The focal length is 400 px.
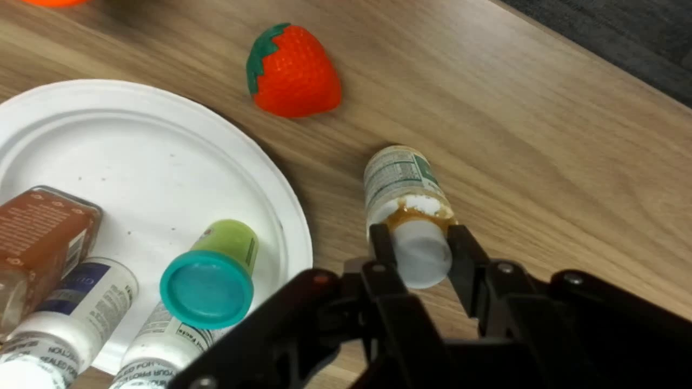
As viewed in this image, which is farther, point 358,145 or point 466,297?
point 358,145

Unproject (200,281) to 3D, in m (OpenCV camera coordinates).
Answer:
(-0.082, 0.047, 0.221)

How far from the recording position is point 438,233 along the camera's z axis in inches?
6.43

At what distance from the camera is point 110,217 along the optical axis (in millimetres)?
262

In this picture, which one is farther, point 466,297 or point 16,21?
point 16,21

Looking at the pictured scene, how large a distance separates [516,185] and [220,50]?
0.200m

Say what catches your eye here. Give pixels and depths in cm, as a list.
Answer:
- tray [161, 141]: 24.0 cm
- strawberry [296, 73]: 18.7 cm

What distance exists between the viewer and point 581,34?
1.275 metres

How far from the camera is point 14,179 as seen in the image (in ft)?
0.791

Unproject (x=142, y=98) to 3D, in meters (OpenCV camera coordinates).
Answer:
(-0.110, -0.053, 0.212)

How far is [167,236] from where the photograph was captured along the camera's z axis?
0.269 metres

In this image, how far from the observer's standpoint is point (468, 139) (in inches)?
9.68

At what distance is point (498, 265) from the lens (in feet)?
0.418

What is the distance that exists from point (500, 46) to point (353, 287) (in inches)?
6.78

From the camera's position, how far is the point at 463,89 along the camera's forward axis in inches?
9.16

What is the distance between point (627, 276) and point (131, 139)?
355mm

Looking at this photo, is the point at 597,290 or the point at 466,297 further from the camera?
the point at 466,297

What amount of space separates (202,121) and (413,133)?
123mm
